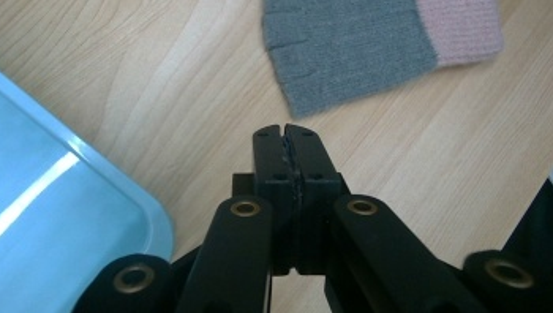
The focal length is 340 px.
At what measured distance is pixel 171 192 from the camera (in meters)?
0.198

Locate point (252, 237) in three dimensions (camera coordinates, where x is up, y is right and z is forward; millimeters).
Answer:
(-16, -5, 68)

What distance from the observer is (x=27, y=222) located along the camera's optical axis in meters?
0.185

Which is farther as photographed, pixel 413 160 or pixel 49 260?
pixel 413 160

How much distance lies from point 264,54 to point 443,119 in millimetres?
124

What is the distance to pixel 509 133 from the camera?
236mm

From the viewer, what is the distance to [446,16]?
22.8 cm

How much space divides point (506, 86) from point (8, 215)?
32.3 centimetres

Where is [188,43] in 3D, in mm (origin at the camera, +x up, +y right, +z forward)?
(72, -56, 216)

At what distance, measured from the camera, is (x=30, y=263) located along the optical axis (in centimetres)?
18.1

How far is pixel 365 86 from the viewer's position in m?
0.220

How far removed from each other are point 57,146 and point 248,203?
0.168 metres

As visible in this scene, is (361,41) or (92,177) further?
(361,41)

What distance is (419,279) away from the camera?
0.187ft

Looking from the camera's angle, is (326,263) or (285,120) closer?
(326,263)

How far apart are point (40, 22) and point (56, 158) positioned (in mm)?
88

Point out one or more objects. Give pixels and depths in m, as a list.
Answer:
- basket (43, 193): 0.189 m

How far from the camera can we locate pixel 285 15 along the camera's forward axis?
225 millimetres
